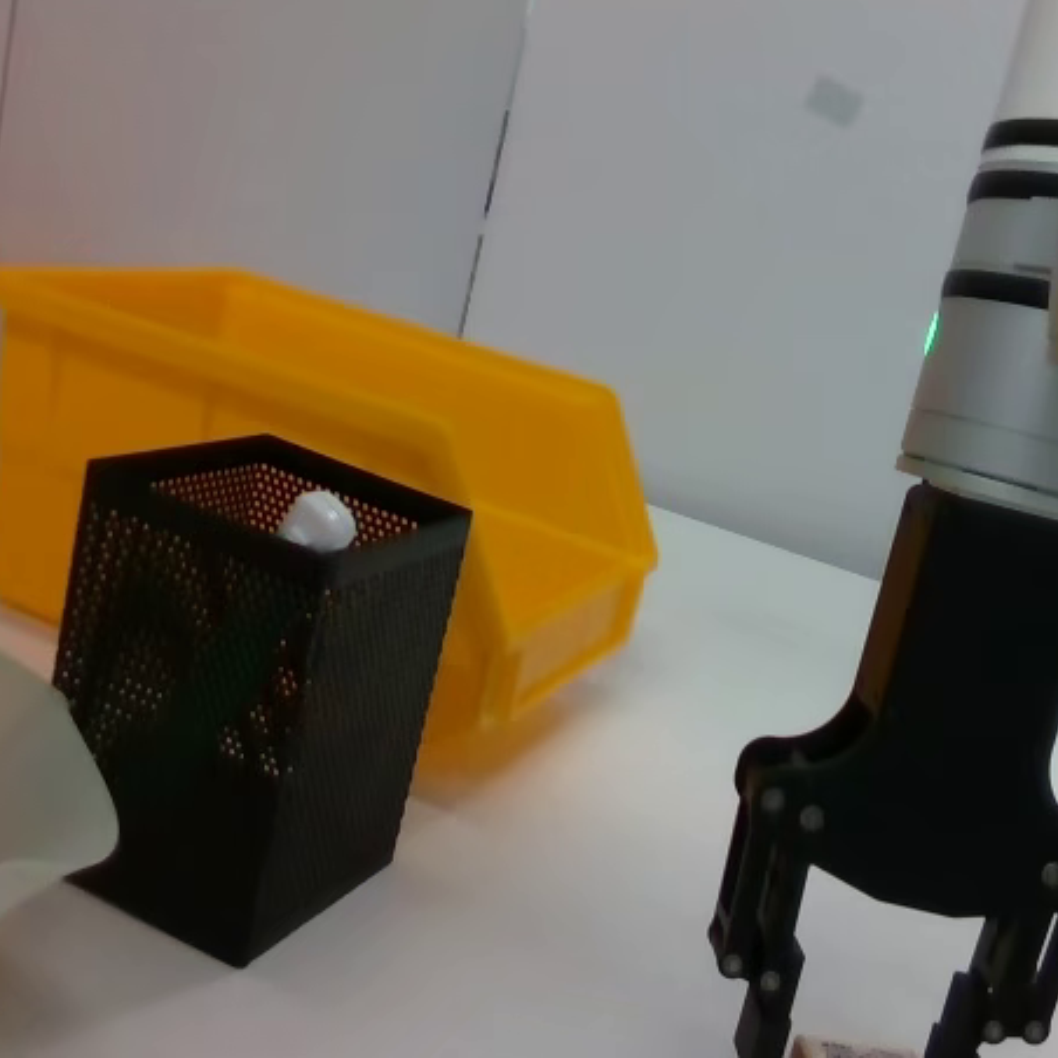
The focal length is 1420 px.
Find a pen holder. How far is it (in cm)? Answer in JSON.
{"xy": [258, 684], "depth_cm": 33.8}
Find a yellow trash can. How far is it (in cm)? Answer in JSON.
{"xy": [366, 436], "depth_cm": 44.2}
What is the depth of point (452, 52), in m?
0.817
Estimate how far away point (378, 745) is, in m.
0.381
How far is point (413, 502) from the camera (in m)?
0.395
